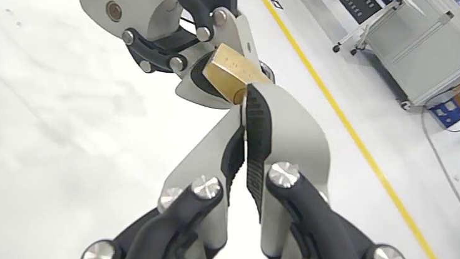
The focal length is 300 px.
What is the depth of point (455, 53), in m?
2.551
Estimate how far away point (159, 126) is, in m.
0.368
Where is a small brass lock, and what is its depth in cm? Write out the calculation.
Pixel: (232, 71)
Opposite edges: (217, 91), (249, 59)
Size in the image = √((249 − 217)² + (91 − 59)²) = 45 px
Real size ≈ 2.5 cm
Distance = focal length × real size ÷ size in the image = 300 × 2.5 ÷ 45 = 16.7 cm
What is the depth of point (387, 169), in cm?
200.9
